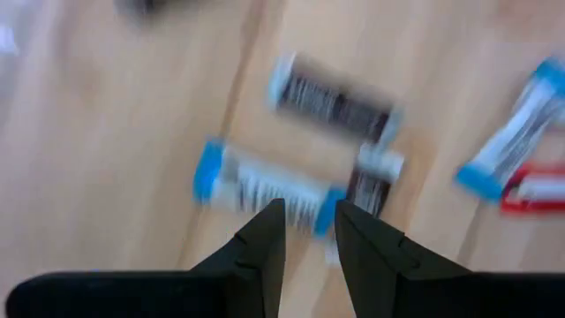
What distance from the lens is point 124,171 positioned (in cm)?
18.5

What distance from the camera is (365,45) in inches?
7.39

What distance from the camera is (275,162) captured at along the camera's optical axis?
0.625ft

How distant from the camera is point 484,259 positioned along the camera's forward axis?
207 mm

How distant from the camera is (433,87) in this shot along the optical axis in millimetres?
193

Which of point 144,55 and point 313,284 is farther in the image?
point 313,284

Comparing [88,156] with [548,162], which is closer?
[88,156]

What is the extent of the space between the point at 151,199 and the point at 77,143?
0.191 feet

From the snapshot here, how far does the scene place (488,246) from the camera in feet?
0.677

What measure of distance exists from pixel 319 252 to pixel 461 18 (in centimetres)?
18.5

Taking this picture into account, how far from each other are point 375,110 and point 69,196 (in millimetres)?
206

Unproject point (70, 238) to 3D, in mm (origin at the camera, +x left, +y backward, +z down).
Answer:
(142, -186, 50)

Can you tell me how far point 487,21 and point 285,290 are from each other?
23.0 centimetres

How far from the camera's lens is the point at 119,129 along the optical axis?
182mm

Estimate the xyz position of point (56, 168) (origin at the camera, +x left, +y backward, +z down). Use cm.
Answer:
(14.7, -18.2, 0.4)

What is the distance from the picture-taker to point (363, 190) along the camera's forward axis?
0.620ft

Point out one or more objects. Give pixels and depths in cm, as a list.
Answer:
- blue-and-white bar [265, 187]: 18.3 cm
